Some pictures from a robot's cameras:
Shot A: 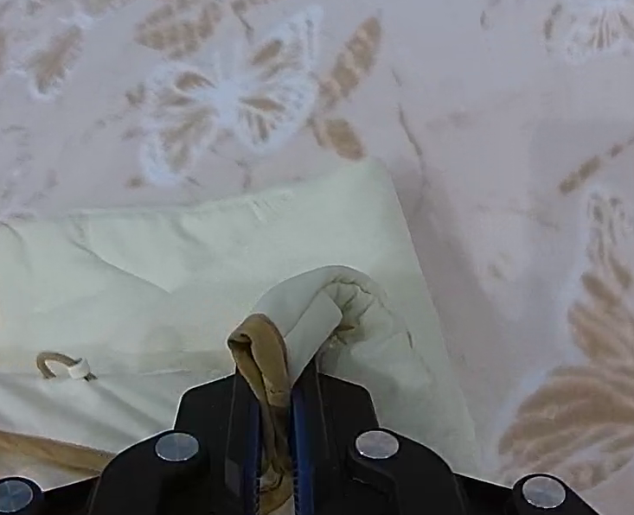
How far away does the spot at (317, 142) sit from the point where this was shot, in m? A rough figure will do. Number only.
0.23
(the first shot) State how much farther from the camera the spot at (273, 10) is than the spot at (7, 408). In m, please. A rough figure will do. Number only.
0.09
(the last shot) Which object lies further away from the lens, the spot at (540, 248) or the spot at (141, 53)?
spot at (141, 53)
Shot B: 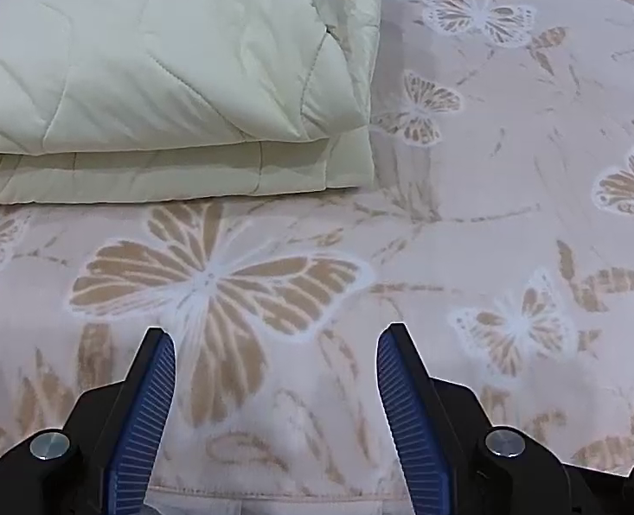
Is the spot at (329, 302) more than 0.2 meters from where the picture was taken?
yes
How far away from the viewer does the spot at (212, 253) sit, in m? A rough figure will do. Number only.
0.30
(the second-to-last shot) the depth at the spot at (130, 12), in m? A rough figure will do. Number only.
0.35
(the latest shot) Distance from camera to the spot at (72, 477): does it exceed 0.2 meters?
no
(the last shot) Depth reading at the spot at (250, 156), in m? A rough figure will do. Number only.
0.30
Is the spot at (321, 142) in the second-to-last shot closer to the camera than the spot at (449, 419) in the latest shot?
no
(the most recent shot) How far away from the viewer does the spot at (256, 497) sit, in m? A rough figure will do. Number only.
0.24
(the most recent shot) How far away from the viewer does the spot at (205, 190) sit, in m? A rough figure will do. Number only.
0.30
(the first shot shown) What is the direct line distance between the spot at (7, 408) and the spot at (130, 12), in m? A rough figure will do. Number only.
0.29
